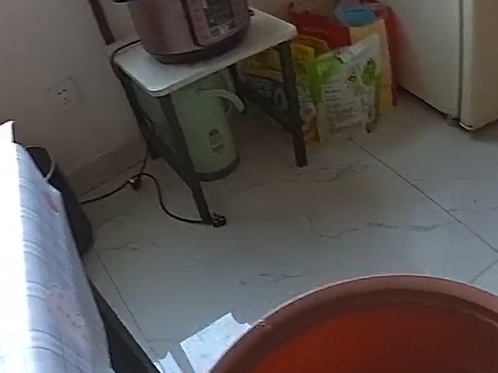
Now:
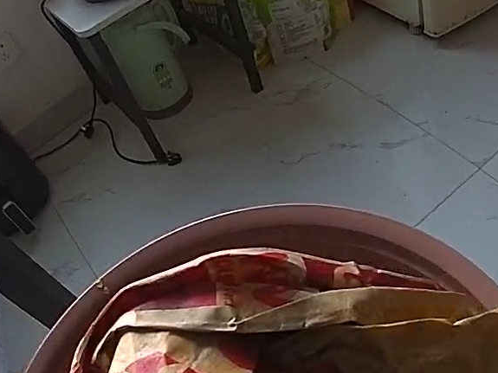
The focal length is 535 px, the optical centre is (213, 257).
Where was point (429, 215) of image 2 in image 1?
hidden
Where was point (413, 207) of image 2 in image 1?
hidden
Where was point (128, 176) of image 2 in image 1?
[172, 231]
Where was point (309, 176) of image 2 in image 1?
[346, 251]
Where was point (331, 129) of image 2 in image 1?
[369, 208]
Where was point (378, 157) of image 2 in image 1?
[410, 239]
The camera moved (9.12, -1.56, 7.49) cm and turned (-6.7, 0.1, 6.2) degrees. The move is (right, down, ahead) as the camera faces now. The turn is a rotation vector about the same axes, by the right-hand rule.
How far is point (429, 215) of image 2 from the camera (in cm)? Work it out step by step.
In image 1: hidden, so can't triangulate
Depth by eye ≈ 102.1 cm
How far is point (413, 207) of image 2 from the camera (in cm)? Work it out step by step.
In image 1: hidden, so can't triangulate
Depth by eye ≈ 104.3 cm
